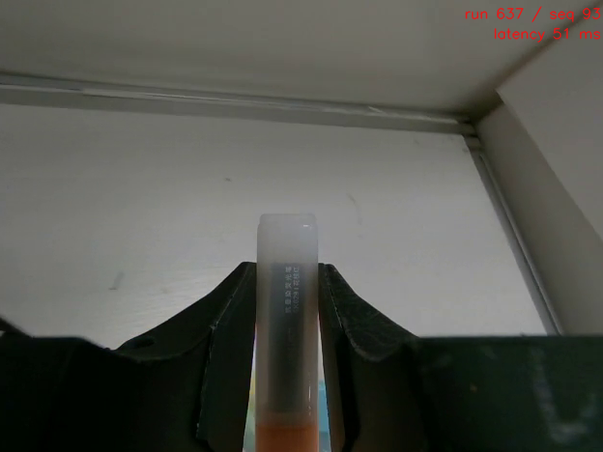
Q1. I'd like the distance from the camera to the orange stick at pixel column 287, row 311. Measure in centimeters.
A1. Depth: 14.1 centimetres.

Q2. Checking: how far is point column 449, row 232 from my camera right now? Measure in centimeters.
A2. 54.1 centimetres or so.

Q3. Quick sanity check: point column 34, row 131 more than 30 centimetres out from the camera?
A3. yep

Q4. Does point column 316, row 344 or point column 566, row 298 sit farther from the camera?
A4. That's point column 566, row 298.

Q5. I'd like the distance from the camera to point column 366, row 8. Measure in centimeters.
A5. The camera is 41.6 centimetres from point column 366, row 8.

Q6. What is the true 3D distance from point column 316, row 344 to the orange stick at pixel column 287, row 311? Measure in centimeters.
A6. 1.6 centimetres

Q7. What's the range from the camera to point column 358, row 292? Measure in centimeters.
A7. Approximately 44.2 centimetres.

